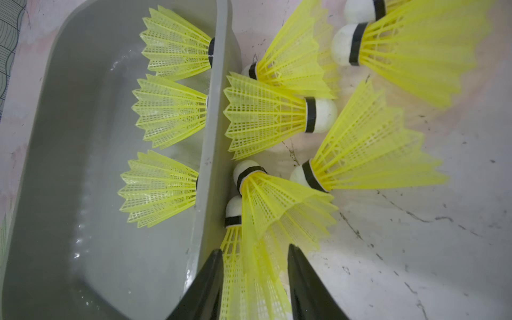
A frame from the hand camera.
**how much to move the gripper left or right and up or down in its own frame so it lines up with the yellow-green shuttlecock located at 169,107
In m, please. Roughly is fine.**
Left 0.07 metres; up 0.06 metres.

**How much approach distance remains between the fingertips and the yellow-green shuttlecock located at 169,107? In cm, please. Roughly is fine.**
9 centimetres.

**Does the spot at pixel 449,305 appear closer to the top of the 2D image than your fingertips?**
No.

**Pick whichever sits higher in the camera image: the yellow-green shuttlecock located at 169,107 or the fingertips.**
The yellow-green shuttlecock located at 169,107.

